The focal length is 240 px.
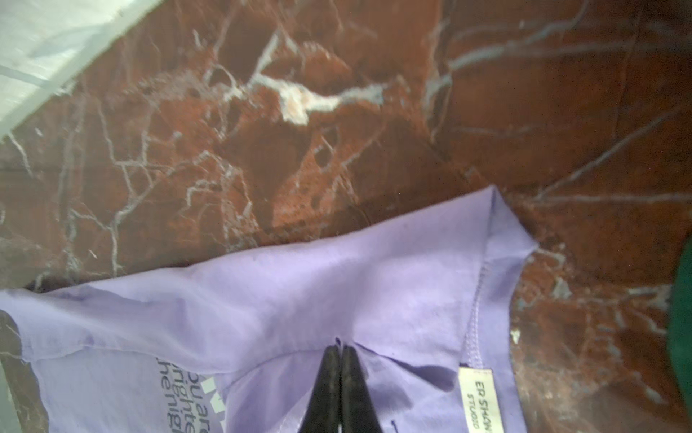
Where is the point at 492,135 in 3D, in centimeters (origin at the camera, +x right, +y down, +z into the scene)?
(7.2, -3.6, 11.3)

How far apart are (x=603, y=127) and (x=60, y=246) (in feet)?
1.563

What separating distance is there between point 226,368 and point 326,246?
0.136m

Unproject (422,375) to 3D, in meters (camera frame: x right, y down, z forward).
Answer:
(0.047, 0.082, 0.135)

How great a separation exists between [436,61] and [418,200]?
0.063m

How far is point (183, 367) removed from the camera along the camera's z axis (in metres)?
0.212

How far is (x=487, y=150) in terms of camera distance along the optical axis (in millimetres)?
115

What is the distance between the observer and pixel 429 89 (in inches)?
4.73

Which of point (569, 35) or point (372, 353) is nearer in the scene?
point (569, 35)

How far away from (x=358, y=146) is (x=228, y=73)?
10.3cm

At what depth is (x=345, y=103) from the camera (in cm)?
13.7

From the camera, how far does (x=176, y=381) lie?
0.230 meters

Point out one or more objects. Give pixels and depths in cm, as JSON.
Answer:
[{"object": "white neck label", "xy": [481, 397], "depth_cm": 12.5}, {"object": "bare marble table", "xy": [337, 131], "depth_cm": 14.1}]

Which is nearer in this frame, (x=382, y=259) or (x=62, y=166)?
(x=382, y=259)

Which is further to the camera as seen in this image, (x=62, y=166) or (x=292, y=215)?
(x=62, y=166)

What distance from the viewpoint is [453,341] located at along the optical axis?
0.412 ft

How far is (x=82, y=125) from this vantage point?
23.6cm

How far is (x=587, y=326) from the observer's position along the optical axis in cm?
10.9
